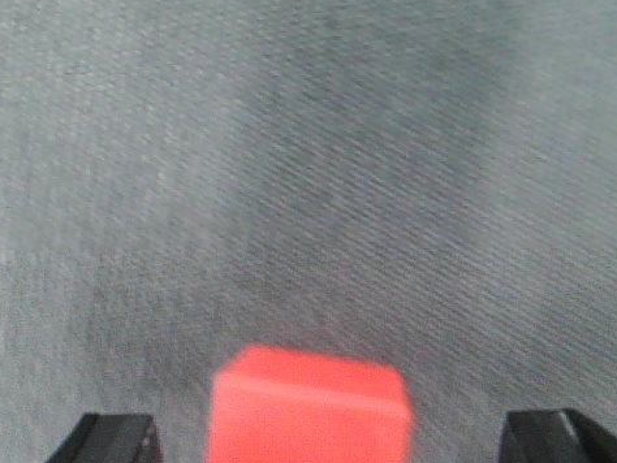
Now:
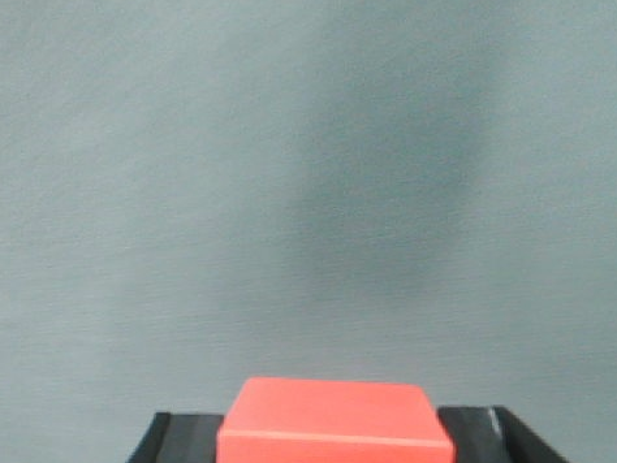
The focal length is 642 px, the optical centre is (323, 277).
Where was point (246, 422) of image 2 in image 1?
moved
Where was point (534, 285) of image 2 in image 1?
out of view
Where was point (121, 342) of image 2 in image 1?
[227, 265]
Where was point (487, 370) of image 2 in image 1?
out of view
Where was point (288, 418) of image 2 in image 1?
moved
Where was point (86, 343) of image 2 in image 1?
[174, 270]
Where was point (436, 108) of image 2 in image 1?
out of view
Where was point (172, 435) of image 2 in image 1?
on the gripper
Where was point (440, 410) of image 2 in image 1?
on the gripper
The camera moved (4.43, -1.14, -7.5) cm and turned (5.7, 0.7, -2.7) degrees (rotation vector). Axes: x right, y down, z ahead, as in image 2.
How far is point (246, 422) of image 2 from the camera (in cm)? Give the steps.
Match in image 1: it moved, so can't triangulate
Depth ≈ 9.7 cm
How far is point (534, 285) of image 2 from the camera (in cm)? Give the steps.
Match in image 1: out of view, so can't triangulate
Depth ≈ 20.9 cm
